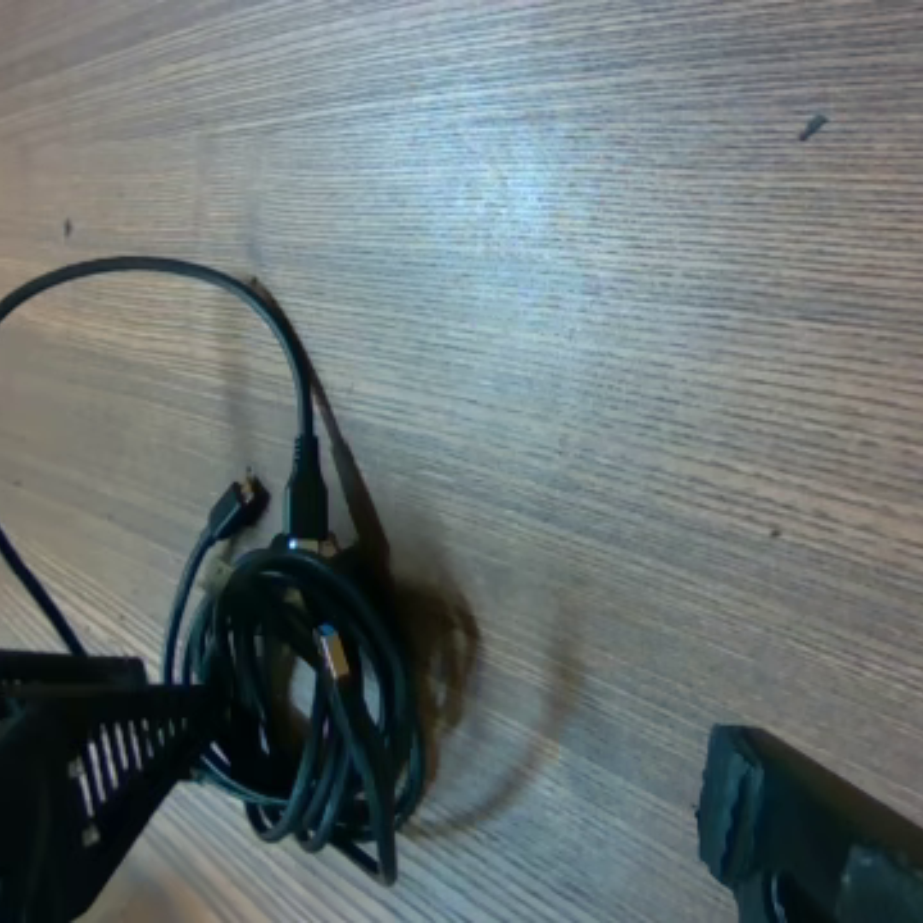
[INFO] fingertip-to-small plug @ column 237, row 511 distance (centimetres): 25
